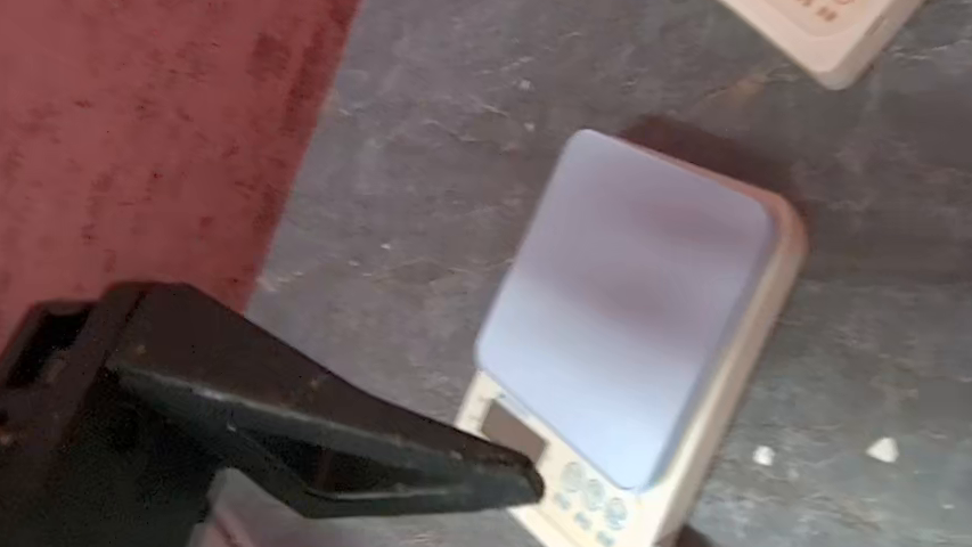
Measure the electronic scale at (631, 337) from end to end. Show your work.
True span ≈ 17.4 cm
Endpoints: (532, 536), (700, 168)
Apparent span = √((700 - 532)² + (536 - 168)²) = 405 px
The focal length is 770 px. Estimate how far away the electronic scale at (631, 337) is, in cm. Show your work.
Distance from the camera = focal length × true span / apparent span = 770 × 17.4 / 405 = 33.1 cm
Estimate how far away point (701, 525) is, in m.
0.325
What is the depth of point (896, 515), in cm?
27.8
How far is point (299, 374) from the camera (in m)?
0.144
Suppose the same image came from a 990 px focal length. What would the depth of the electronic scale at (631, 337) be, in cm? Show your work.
Distance from the camera = focal length × true span / apparent span = 990 × 17.4 / 405 = 42.5 cm
